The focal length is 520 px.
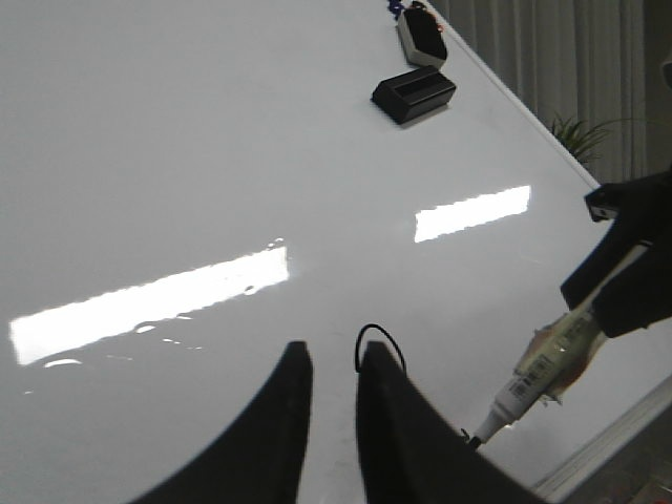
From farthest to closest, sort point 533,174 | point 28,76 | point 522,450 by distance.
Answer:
point 533,174, point 28,76, point 522,450

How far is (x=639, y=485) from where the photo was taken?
1.877 feet

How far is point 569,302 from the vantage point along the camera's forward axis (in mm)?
256

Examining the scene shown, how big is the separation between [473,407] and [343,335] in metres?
0.111

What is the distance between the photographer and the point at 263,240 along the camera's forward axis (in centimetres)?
40.7

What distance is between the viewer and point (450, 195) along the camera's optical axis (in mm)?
541

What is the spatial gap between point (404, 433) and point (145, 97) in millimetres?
436

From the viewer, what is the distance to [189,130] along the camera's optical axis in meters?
0.447

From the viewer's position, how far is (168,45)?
50.5 centimetres

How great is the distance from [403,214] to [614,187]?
0.701ft

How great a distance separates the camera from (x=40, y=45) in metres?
0.438

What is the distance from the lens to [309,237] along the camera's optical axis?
42.7cm

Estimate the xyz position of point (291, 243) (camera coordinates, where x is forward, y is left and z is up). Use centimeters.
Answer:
(41.6, 3.6, -1.0)

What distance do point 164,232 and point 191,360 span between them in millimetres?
100

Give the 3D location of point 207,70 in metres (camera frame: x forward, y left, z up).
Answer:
(0.506, 0.126, 0.156)

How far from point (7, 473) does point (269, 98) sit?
376 mm

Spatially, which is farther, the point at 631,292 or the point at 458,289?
the point at 458,289

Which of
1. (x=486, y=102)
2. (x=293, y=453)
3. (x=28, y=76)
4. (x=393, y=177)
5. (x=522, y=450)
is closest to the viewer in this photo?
(x=293, y=453)

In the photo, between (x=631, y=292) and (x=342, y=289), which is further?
(x=342, y=289)

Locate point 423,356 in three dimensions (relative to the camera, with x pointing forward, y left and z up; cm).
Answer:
(39.9, -6.7, -9.6)

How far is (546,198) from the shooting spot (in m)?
0.608

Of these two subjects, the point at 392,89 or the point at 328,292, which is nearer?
the point at 328,292

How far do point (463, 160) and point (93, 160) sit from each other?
384 mm
